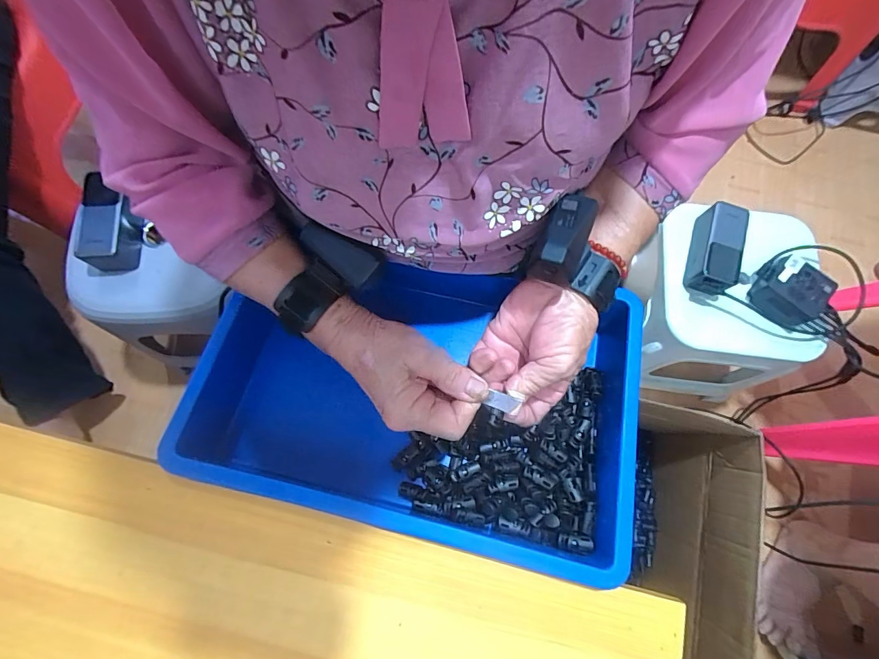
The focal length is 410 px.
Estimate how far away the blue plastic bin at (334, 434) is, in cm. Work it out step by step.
Edges: (177, 403), (636, 459)
Actual size ≈ 42.9 cm
Size in pixels = √((636 - 177)² + (459 - 403)²) = 462 px
Distance from the camera = focal length · actual size / size in pixels = 410 · 42.9 / 462 = 38.1 cm
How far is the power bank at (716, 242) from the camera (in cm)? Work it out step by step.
Edges: (726, 202), (708, 295)
Actual size ≈ 14.5 cm
Size in pixels = √((726 - 708)² + (295 - 202)²) = 95 px
Distance from the camera = focal length · actual size / size in pixels = 410 · 14.5 / 95 = 62.6 cm
